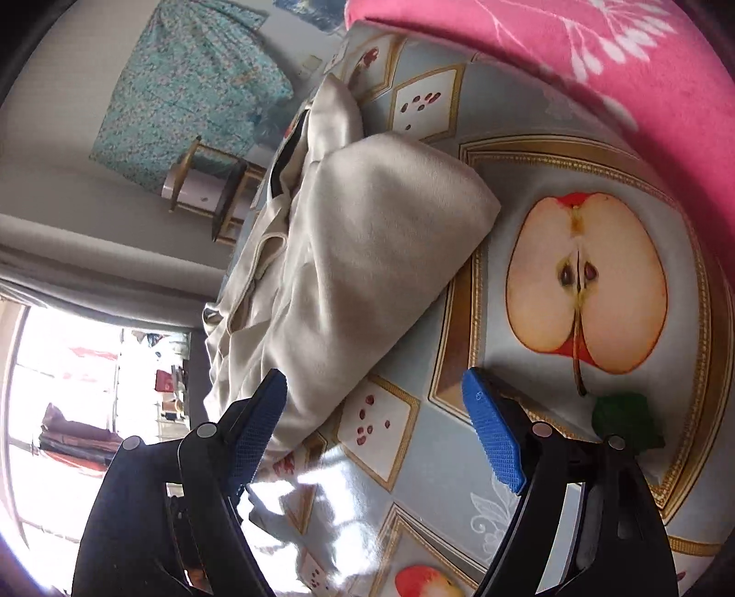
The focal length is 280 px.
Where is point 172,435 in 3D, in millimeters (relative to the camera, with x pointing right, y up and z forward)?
(-1812, -1204, 1834)

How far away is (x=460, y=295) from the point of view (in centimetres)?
12.2

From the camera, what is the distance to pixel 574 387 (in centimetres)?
7.5

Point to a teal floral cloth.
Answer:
(183, 82)

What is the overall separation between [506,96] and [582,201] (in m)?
0.072

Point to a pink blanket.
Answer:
(573, 50)

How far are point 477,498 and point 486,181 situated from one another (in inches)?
5.63

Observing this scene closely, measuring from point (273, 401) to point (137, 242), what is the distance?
1805mm

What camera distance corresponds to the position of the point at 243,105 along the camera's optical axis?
1302 millimetres

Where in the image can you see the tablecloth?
(459, 459)

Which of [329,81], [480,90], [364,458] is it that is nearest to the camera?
[480,90]

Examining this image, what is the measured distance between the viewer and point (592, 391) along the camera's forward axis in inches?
2.73

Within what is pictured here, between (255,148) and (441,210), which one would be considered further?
(255,148)

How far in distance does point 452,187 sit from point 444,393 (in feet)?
0.295

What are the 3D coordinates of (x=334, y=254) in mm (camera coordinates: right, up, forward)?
(-18, 21, 125)

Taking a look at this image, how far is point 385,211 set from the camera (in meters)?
0.115

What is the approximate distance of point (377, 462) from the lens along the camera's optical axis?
14.7 centimetres

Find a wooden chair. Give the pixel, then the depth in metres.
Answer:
(206, 183), 1.465 metres

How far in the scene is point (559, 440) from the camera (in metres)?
0.061

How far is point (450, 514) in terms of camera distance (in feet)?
0.346

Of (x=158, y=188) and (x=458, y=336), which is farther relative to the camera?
(x=158, y=188)
